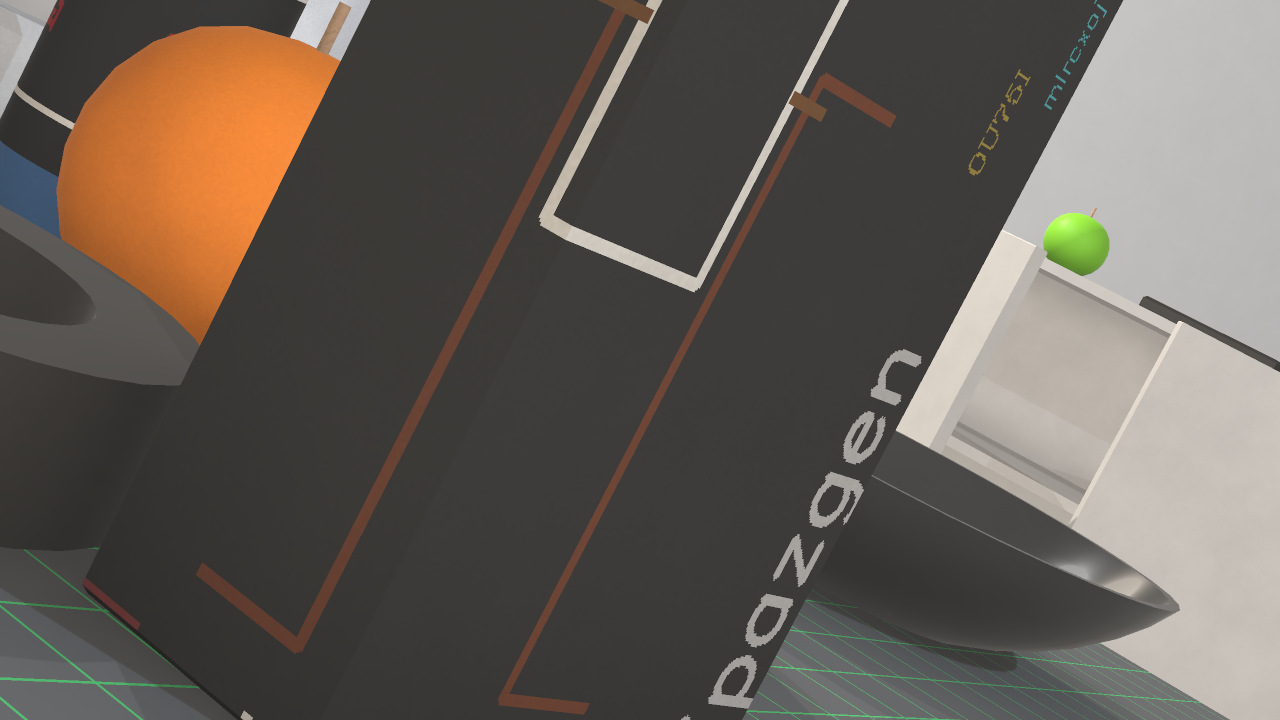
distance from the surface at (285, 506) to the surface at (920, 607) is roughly 29.8 centimeters
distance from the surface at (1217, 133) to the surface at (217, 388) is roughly 448.0 centimeters
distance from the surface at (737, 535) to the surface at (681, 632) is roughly 1.5 centimeters
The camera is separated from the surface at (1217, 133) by 456.8 centimeters.
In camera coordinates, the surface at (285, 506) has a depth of 26.6 centimeters.
